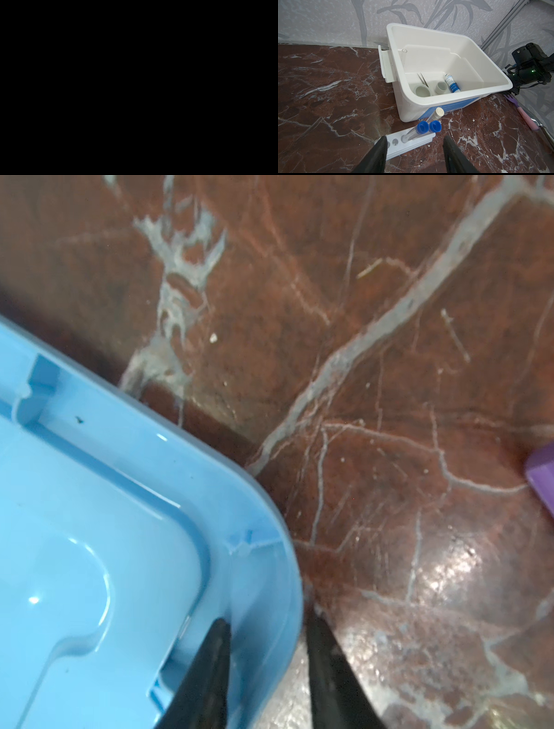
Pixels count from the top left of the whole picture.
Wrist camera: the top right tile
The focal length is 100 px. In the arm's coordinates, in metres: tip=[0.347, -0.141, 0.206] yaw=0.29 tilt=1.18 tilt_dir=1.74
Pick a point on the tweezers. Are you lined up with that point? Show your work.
Tweezers: pixel (422, 80)
Spot straight below the gripper: (392, 160)
Offset right in the image ≈ 0.090 m
Offset up in the image ≈ 0.263 m
Image right, in the arm's axes = (cos(yaw), sin(yaw)) = (cos(0.29), sin(0.29)) = (0.958, 0.286)
Image up, in the arm's axes = (-sin(yaw), cos(yaw)) = (-0.286, 0.958)
Move = offset right * image right + offset up * image up = 0.090 * (0.958, 0.286) + 0.263 * (-0.286, 0.958) = (0.011, 0.278) m
New position = tip + move = (0.347, -0.141) + (0.011, 0.278) = (0.358, 0.137) m
Length of the move = sqrt(0.011^2 + 0.278^2) = 0.278 m
Lined up (within 0.02 m)? 0.278 >= 0.02, so no
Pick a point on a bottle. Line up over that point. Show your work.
Bottle: pixel (452, 83)
Spot straight below the gripper: (392, 160)
Offset right in the image ≈ 0.218 m
Offset up in the image ≈ 0.255 m
Image right, in the arm's axes = (cos(yaw), sin(yaw)) = (cos(0.29), sin(0.29)) = (0.958, 0.286)
Image up, in the arm's axes = (-sin(yaw), cos(yaw)) = (-0.286, 0.958)
Move = offset right * image right + offset up * image up = 0.218 * (0.958, 0.286) + 0.255 * (-0.286, 0.958) = (0.136, 0.307) m
New position = tip + move = (0.347, -0.141) + (0.136, 0.307) = (0.483, 0.166) m
Length of the move = sqrt(0.136^2 + 0.307^2) = 0.336 m
Already lined up (within 0.02 m)? 0.336 >= 0.02, so no
